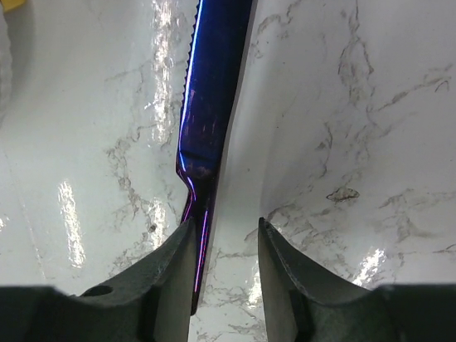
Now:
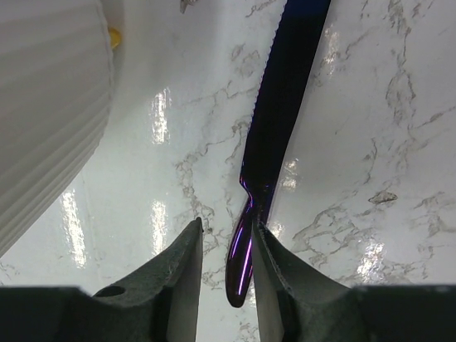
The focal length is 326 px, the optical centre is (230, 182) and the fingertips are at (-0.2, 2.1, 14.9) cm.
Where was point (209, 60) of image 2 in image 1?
[129, 25]
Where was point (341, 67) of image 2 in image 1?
[282, 34]
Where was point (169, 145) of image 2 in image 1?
[97, 129]
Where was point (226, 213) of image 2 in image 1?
[168, 209]
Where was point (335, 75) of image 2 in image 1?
[276, 43]
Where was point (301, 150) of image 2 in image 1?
[244, 135]
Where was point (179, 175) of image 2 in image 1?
[112, 164]
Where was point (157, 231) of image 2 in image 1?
[97, 227]
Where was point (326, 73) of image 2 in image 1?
[265, 41]
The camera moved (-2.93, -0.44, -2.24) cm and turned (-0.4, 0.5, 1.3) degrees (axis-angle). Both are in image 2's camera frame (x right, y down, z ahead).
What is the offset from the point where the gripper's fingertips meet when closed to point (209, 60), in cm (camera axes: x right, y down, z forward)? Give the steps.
Same point in image 1: (129, 25)
Lens distortion: small
Without the rotation = (129, 25) rotated by (0.4, -0.5, -1.3) degrees = (122, 24)
Disparity in x = 122 - 209 = -87 px
Pixels from centre = 122 - 230 = -108 px
Depth = (focal length * move right - pixels from centre * move ahead) / disparity = (326 * (-2.93) - (-108) * (-2.24)) / (-87) = (-955.18 - 241.92) / (-87) = -1197.1 / (-87) = 13.8 cm
Right of the camera = (x - centre x) * depth / focal length = (209 - 230) * 13.8 / 326 = -0.9 cm
Down from the camera = (y - centre y) * depth / focal length = (60 - 182) * 13.8 / 326 = -5.2 cm
Offset = (right, down, depth) - fingertips = (-0.9, -5.2, 13.8) - (-0.2, 2.1, 14.9) = (-0.7, -7.3, -1.1) cm
If I closed now, would that point be between the fingertips? no
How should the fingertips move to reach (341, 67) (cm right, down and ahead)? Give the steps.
Same point in image 1: (282, 34)
Lens distortion: small
Without the rotation = (282, 34) rotated by (0.4, -0.5, -1.3) degrees = (276, 30)
Disparity in x = 276 - 341 = -65 px
Pixels from centre = 276 - 230 = 46 px
Depth = (focal length * move right - pixels from centre * move ahead) / disparity = (326 * (-2.93) - 46 * (-2.24)) / (-65) = (-955.18 - (-103.04)) / (-65) = -852.14 / (-65) = 13.1 cm
Right of the camera = (x - centre x) * depth / focal length = (341 - 230) * 13.1 / 326 = 4.5 cm
Down from the camera = (y - centre y) * depth / focal length = (67 - 182) * 13.1 / 326 = -4.6 cm
Offset = (right, down, depth) - fingertips = (4.5, -4.6, 13.1) - (-0.2, 2.1, 14.9) = (4.7, -6.7, -1.8) cm
If I closed now, would that point be between the fingertips? no
